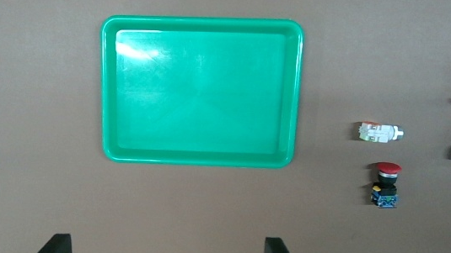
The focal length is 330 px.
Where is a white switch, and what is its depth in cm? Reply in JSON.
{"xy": [376, 132], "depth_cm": 55.1}
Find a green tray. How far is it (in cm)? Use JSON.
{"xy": [112, 88], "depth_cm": 57.5}
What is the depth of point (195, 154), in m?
0.595
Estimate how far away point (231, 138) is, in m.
0.593
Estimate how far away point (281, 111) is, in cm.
57.9
